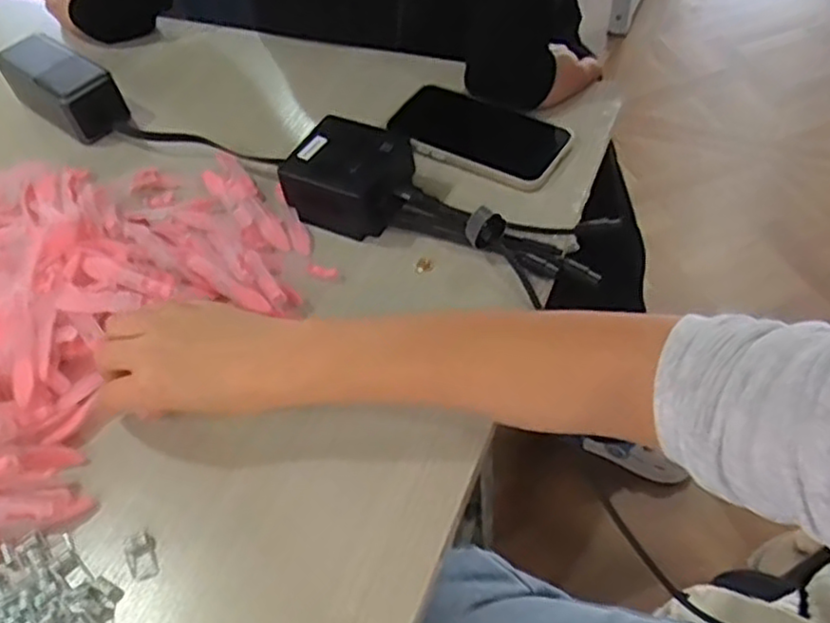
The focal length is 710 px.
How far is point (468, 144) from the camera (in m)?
0.571
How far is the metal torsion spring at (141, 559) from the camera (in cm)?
40.1
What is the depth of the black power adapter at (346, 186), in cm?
54.2
